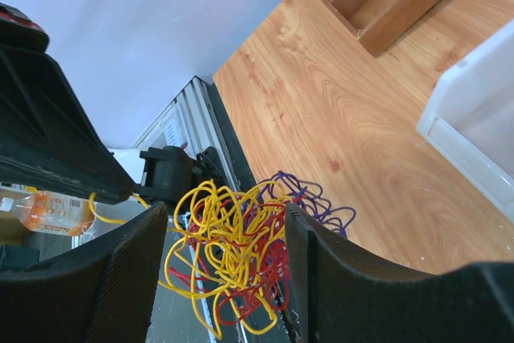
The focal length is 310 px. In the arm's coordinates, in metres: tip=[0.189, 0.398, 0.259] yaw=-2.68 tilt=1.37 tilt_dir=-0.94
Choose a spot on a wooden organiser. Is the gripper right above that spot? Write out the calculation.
Wooden organiser: pixel (377, 19)
Where the gripper would land: (385, 264)
Gap right in the image ≈ 0.061 m (as if seen from straight overhead; perspective puts the point's pixel left of the landing spot)
Gap up in the image ≈ 0.262 m
Image right, in the arm's axes = (cos(yaw), sin(yaw)) = (cos(-2.68), sin(-2.68)) = (-0.895, -0.445)
Image up, in the arm's axes = (-sin(yaw), cos(yaw)) = (0.445, -0.895)
Move = gap right × image right + gap up × image up = 0.061 × (-0.895, -0.445) + 0.262 × (0.445, -0.895) = (0.062, -0.262) m
New position = tip + move = (0.189, 0.398) + (0.062, -0.262) = (0.251, 0.136) m
Length of the move = √(0.062² + (-0.262)²) = 0.269 m
Lined up (within 0.02 m)? 0.269 ≥ 0.02, so no
